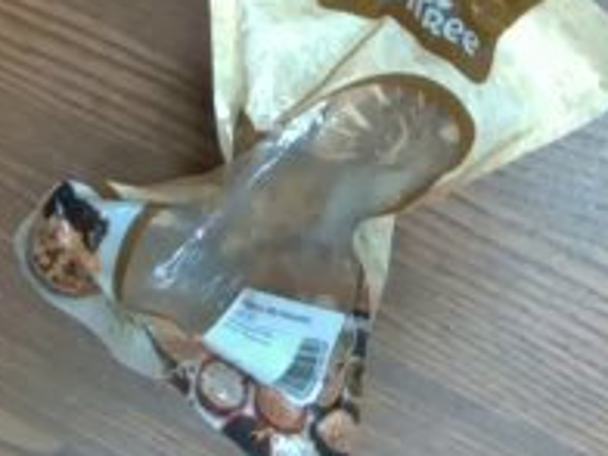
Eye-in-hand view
**Please report the distance between the lens and the spot at (606,17). I need it in mm.**
around 343 mm

**Which of the two, the spot at (196,110) or the spot at (345,196), is further from the camera?**
the spot at (196,110)

**180 mm: is the spot at (190,29) farther than that from the camera?**
yes

**For this photo, is the spot at (504,72) or the spot at (594,317) closer to the camera?**
the spot at (504,72)

**Along the viewing direction, how far away is the spot at (587,206) (mm)?**
around 382 mm

